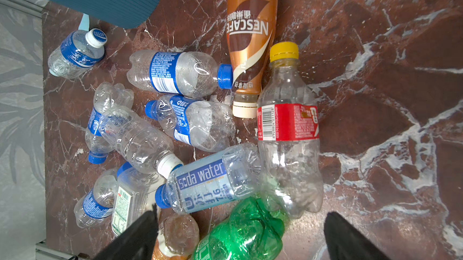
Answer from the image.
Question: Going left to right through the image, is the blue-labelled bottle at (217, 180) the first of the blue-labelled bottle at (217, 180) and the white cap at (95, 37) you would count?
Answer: No

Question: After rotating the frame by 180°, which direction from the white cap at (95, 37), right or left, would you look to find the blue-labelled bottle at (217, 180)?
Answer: Left

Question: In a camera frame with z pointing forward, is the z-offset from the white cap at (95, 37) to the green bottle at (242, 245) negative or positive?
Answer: Negative

